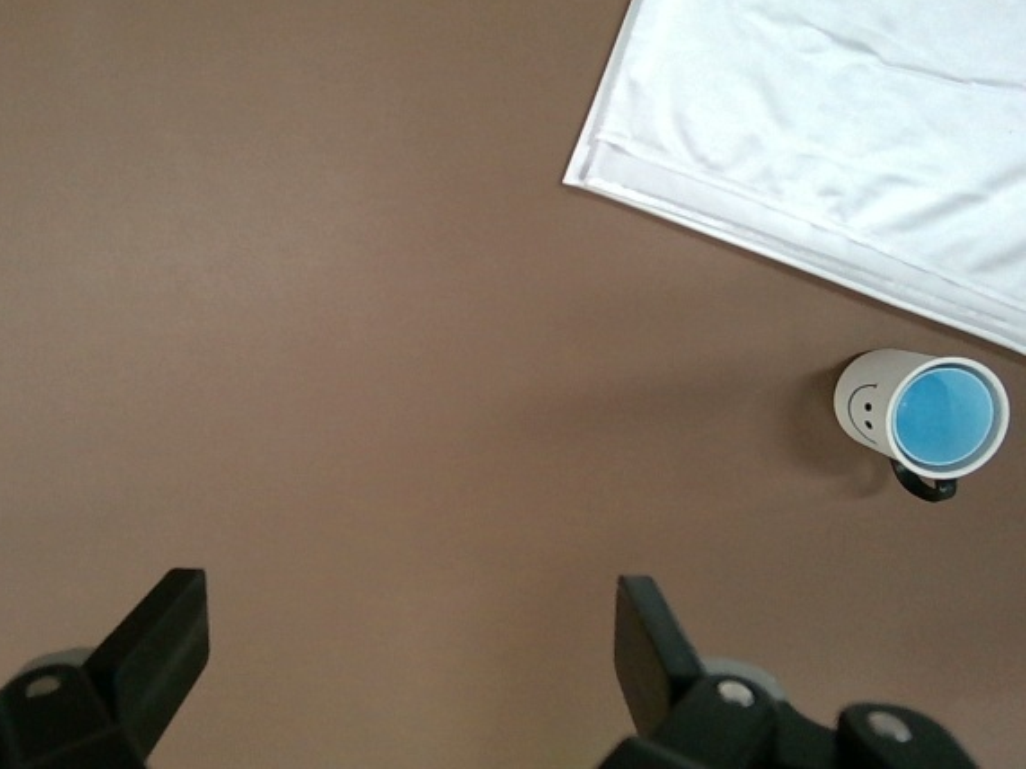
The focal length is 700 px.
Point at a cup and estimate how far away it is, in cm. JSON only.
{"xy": [928, 410], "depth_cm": 54.1}
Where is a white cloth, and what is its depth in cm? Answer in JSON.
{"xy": [813, 96], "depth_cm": 58.0}
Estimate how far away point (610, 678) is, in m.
0.64
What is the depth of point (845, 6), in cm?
57.1
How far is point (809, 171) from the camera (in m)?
0.59
